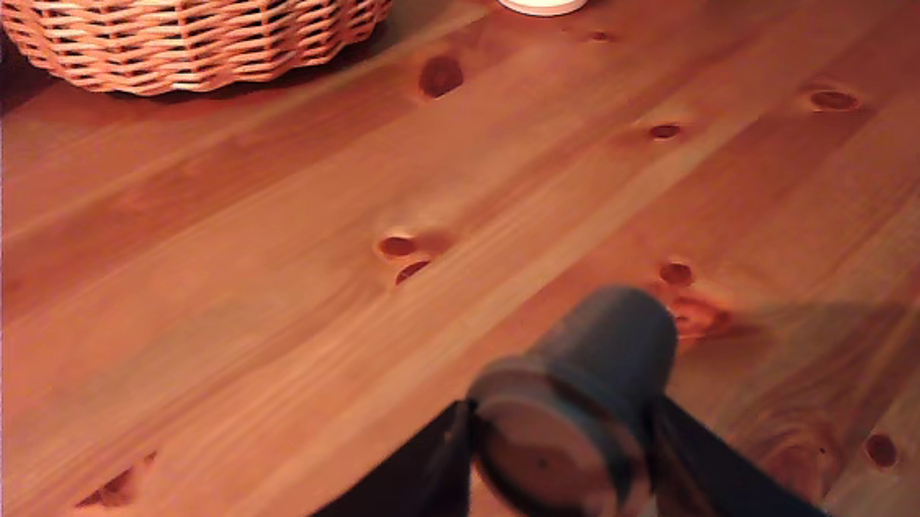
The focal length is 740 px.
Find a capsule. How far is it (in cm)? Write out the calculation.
Pixel: (576, 408)
Endpoints: (470, 387), (647, 421)
Size in pixels = √((647 − 470)² + (421 − 387)²) = 180 px
Physical size ≈ 3.0 cm
Distance = focal length × physical size / size in pixels = 740 × 3.0 / 180 = 12.3 cm
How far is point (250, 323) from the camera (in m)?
0.306
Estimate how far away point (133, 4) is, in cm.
34.0
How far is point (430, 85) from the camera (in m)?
0.424
